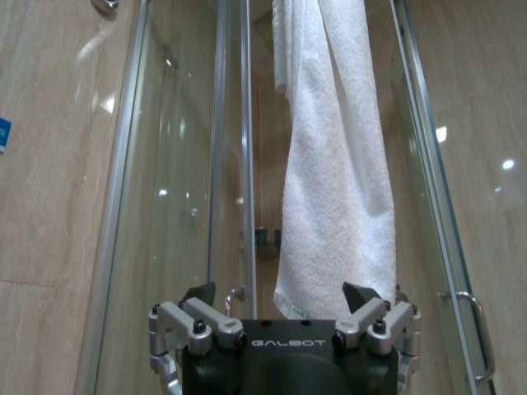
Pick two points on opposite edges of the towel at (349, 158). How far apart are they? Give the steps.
Real size: about 16.1 cm
Opposite edges: (288, 159), (384, 158)
Size in pixels = sqrt((384 - 288)^2 + (159 - 158)^2) = 96 px
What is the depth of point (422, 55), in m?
1.247
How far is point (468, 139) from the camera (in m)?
1.069
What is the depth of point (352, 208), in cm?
44.6
